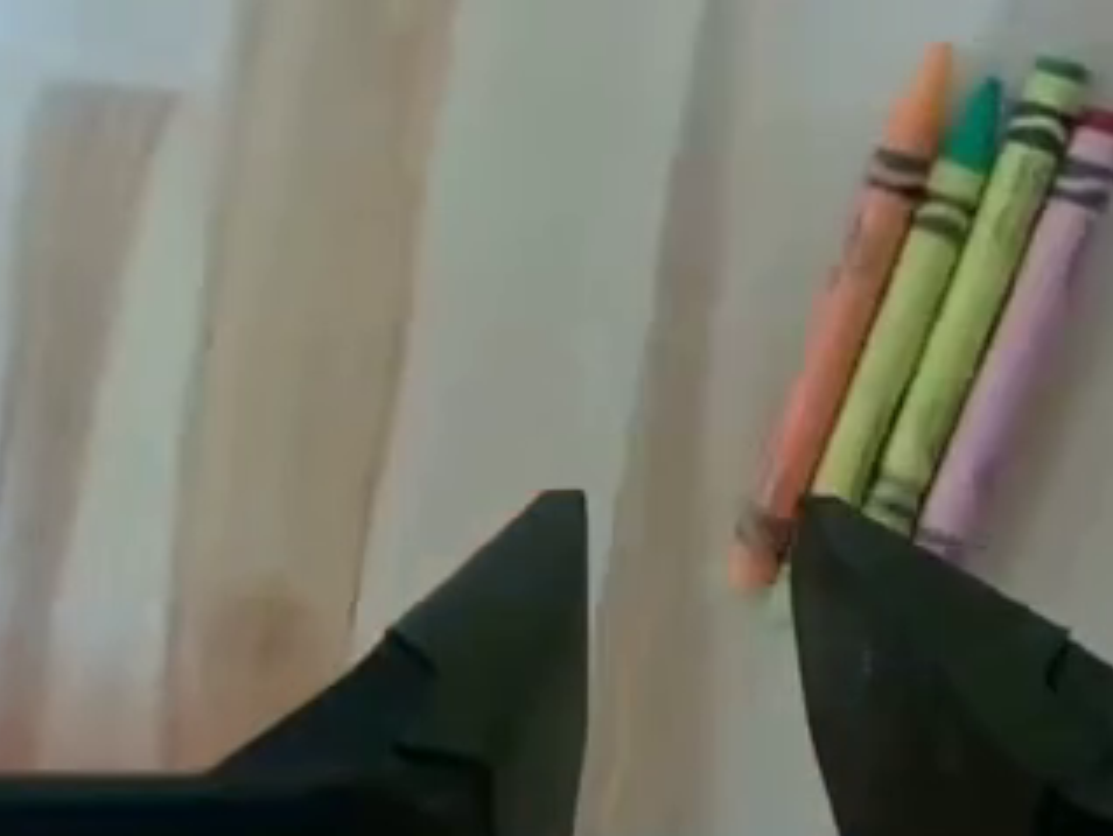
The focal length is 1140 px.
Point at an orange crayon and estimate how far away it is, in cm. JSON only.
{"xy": [918, 113], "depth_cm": 17.6}
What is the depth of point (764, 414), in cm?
19.0
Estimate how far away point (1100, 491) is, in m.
0.177
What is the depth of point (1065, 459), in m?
0.177
